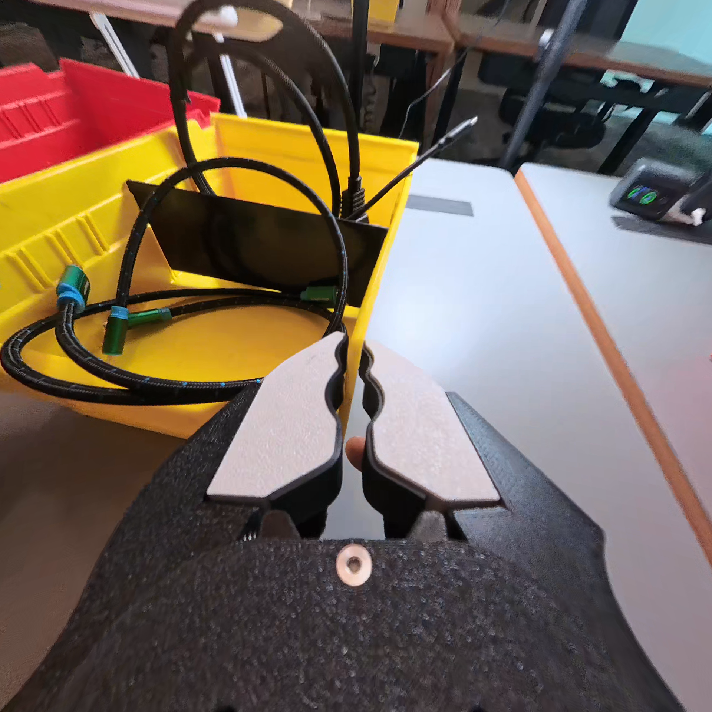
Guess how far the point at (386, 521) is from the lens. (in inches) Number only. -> 8
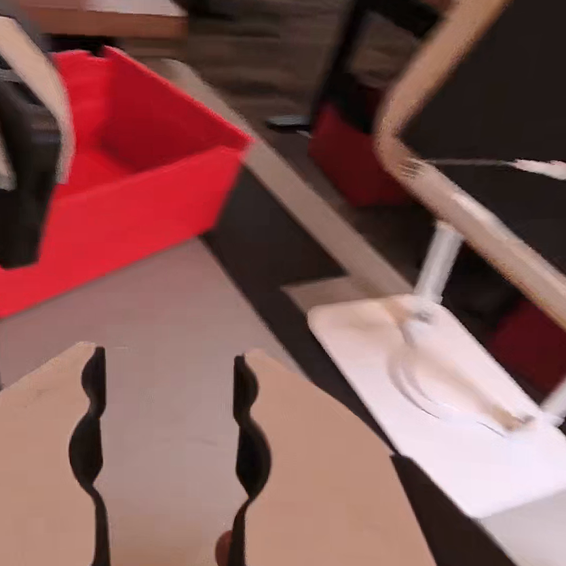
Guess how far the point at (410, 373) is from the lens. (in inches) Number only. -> 20
